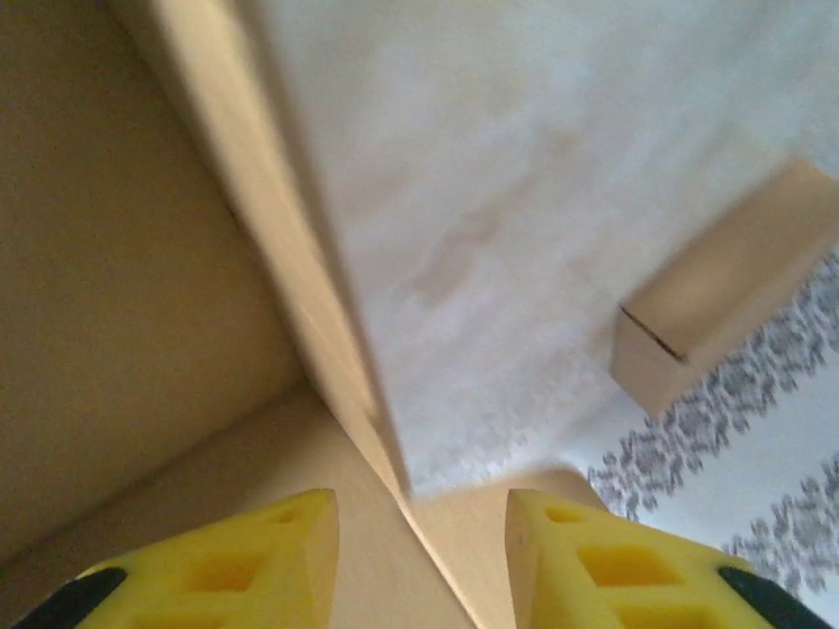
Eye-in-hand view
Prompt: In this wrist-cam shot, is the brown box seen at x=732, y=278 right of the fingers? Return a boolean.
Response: true

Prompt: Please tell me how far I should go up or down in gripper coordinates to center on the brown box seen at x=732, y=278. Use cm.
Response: Shift 3.9 cm down.

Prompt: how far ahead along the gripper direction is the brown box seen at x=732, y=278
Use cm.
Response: Around 21.9 cm to go.

